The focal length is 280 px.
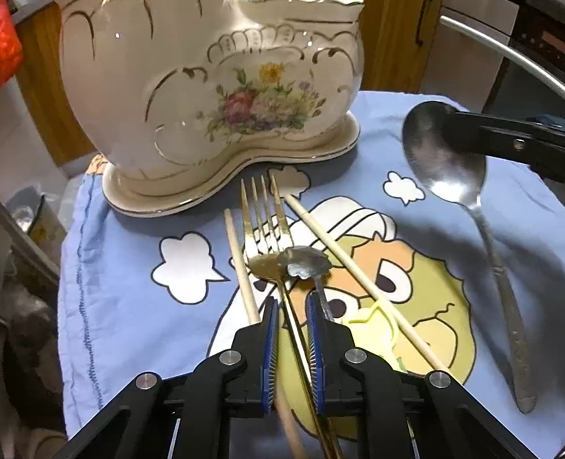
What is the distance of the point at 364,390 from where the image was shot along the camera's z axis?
0.204ft

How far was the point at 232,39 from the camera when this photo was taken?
0.326ft

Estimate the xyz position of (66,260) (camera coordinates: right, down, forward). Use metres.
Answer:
(-0.136, 0.018, 0.133)

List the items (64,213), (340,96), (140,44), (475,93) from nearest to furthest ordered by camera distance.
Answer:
(140,44) < (340,96) < (475,93) < (64,213)

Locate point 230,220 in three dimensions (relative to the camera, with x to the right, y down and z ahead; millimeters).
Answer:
(-30, -5, 160)

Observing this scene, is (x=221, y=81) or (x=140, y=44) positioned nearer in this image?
(x=140, y=44)

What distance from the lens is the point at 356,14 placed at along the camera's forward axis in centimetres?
11.0

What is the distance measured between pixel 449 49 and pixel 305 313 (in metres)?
0.636

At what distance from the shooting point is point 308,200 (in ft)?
0.566

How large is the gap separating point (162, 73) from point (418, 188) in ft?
0.585

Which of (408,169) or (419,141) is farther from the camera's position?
(408,169)

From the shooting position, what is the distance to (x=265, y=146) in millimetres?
165

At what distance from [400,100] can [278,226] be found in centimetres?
22.1

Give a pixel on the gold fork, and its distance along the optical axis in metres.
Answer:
(265, 228), 0.158 metres

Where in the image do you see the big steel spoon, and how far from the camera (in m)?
(450,156), 0.114 m

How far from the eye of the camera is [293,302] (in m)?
0.131

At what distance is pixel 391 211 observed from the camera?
0.555ft

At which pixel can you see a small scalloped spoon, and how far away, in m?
(304, 264), 0.140 m

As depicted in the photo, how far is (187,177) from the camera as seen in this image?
0.467 ft

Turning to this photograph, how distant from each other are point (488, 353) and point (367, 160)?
15.8cm
